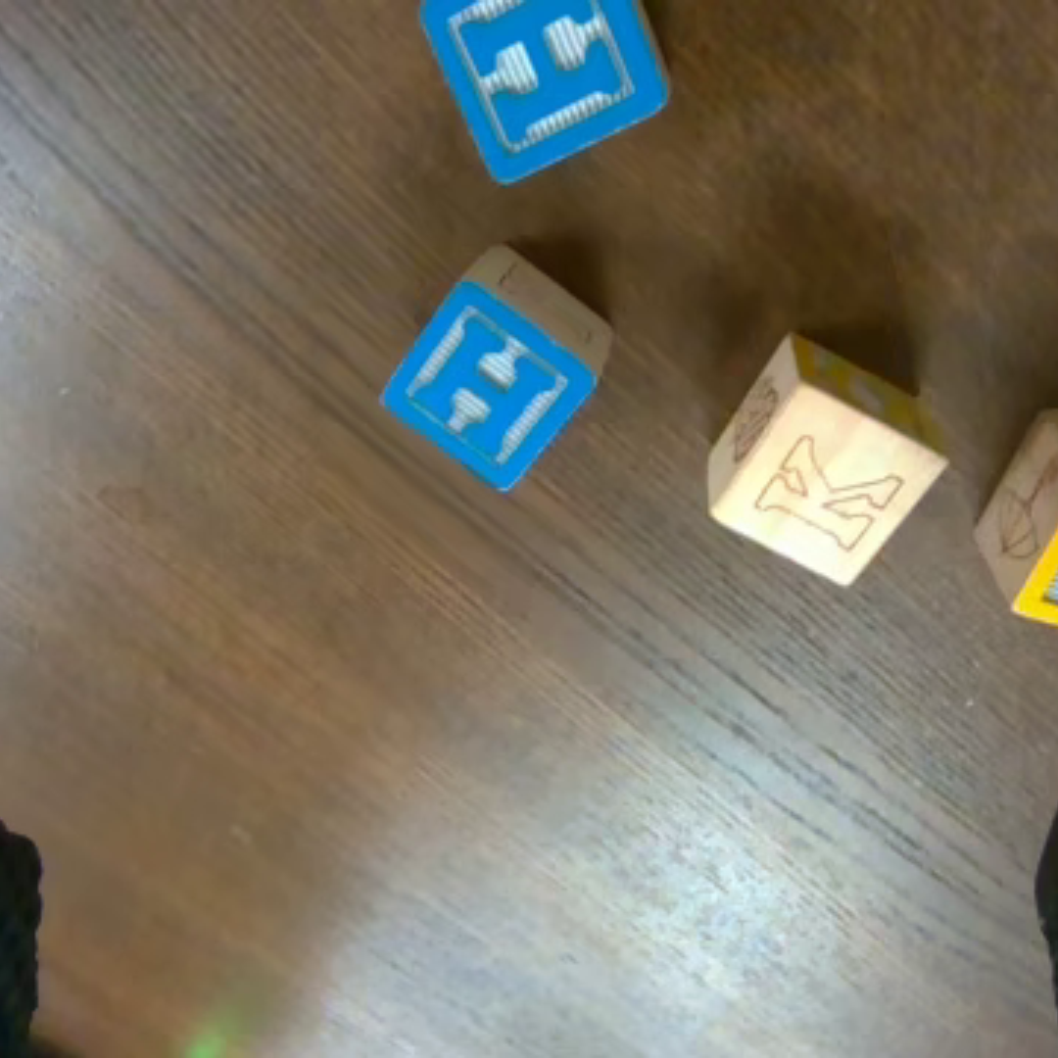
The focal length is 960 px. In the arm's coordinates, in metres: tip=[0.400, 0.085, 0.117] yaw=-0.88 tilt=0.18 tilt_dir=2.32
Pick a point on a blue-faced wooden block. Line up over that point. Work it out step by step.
Blue-faced wooden block: at (498, 377)
Where the gripper would land: (612, 433)
Offset right in the image ~ -0.018 m
Offset up in the image ~ 0.021 m
Image right, in the arm's axes = (cos(yaw), sin(yaw)) = (cos(-0.88), sin(-0.88)) = (0.637, -0.771)
Image up, in the arm's axes = (-sin(yaw), cos(yaw)) = (0.771, 0.637)
Move = offset right * image right + offset up * image up = -0.018 * (0.637, -0.771) + 0.021 * (0.771, 0.637) = (0.005, 0.027) m
New position = tip + move = (0.400, 0.085) + (0.005, 0.027) = (0.405, 0.112) m
Length of the move = sqrt(0.005**2 + 0.027**2) = 0.027 m
Lined up before the move (within 0.02 m)? 0.027 >= 0.02, so no
